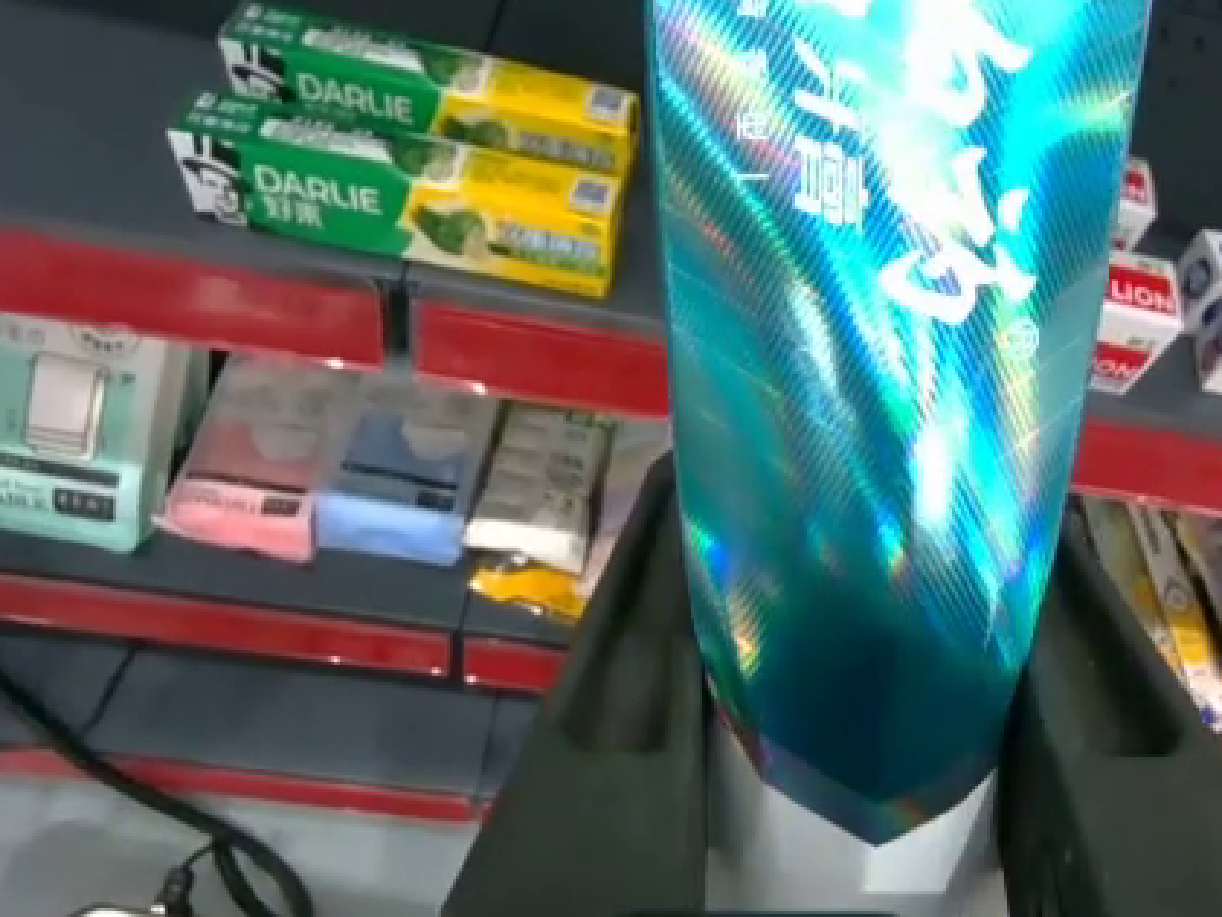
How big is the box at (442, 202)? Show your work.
Physical span ≈ 19.0 cm
Endpoints: (171, 147), (612, 237)
Span in pixels = √((612 - 171)² + (237 - 147)²) = 450 px
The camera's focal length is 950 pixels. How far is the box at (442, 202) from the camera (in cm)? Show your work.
Depth = focal length × physical span / span in pixels = 950 × 19.0 / 450 = 40.1 cm
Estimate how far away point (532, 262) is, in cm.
43.7
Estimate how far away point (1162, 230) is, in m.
0.586
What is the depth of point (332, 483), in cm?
80.1
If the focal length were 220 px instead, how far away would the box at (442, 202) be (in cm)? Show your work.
Depth = focal length × physical span / span in pixels = 220 × 19.0 / 450 = 9.3 cm
